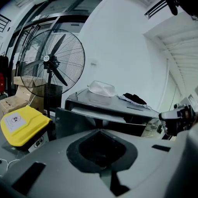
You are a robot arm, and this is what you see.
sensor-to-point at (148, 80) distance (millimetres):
976
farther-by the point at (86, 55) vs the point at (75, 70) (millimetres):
156
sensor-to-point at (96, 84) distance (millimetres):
366
